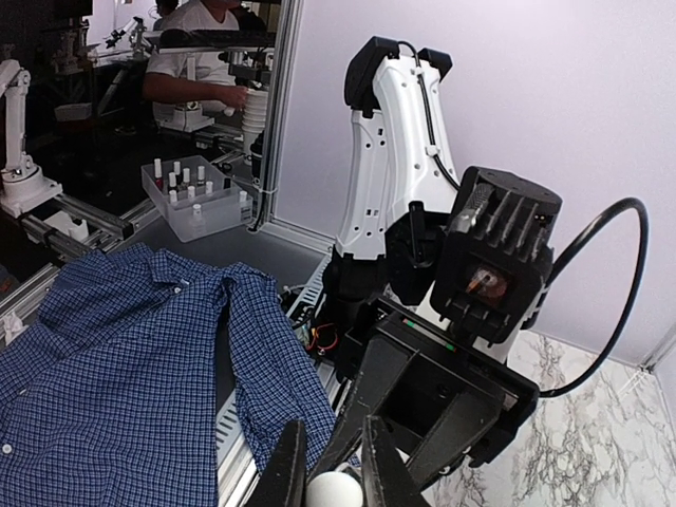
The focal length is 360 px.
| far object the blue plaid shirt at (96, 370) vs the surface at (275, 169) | The surface at (275, 169). |
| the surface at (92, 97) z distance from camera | 2345mm. |
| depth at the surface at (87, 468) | 302mm. |
